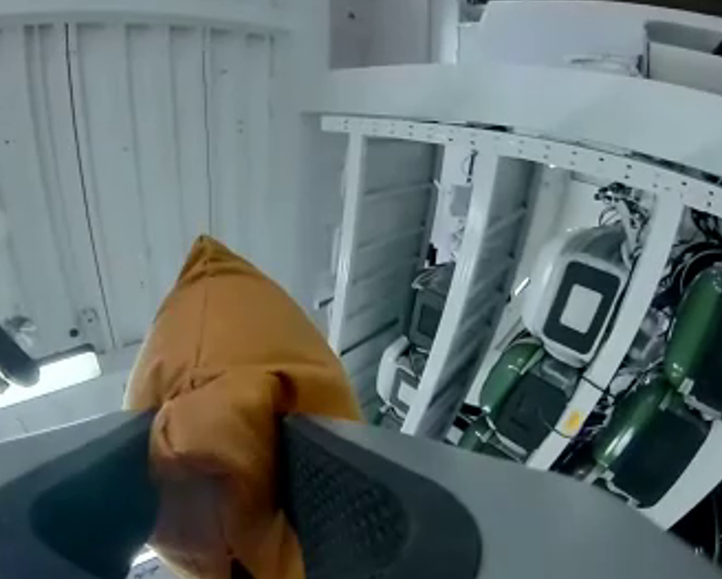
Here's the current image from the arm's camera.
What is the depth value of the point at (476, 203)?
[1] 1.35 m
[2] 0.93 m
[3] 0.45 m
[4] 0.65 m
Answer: [2]
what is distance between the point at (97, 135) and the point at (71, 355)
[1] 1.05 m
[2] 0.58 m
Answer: [1]
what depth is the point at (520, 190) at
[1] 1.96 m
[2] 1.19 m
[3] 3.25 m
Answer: [2]
